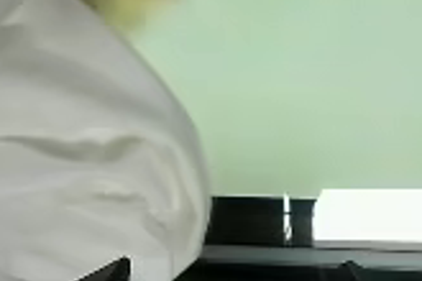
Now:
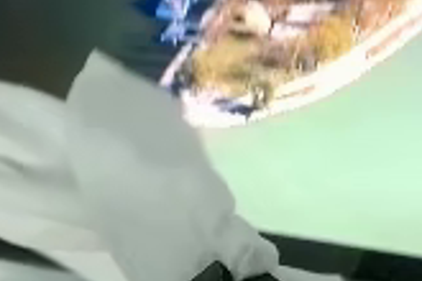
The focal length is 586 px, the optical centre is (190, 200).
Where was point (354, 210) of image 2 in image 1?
[250, 121]
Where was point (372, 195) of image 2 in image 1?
[273, 96]
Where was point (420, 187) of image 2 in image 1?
[340, 77]
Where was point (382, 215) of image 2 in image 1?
[290, 124]
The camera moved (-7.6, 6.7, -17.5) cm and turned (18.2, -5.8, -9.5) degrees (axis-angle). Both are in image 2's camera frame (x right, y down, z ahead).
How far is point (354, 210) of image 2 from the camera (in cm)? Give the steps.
Same point in image 1: (250, 121)
Lens distortion: small
With the camera's turn undone = (250, 121) rotated by (-18.2, 5.8, 9.5) degrees = (309, 325)
Shift in y = 325 − 210 = 115 px
Pixels from centre = 325 − 200 = 125 px
Depth = (focal length × move down − pixels from centre × move ahead) ÷ shift = (586 × 6.7 − 125 × (-17.5)) ÷ 115 = (3926.2 − (-2187.5)) ÷ 115 = 6113.7 ÷ 115 = 53.2 cm
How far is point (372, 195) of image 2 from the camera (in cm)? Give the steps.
Same point in image 1: (273, 96)
Lens distortion: small
With the camera's turn undone = (273, 96) rotated by (-18.2, 5.8, 9.5) degrees = (335, 303)
Shift in y = 303 − 195 = 108 px
Pixels from centre = 303 − 200 = 103 px
Depth = (focal length × move down − pixels from centre × move ahead) ÷ shift = (586 × 6.7 − 103 × (-17.5)) ÷ 108 = (3926.2 − (-1802.5)) ÷ 108 = 5728.7 ÷ 108 = 53.0 cm
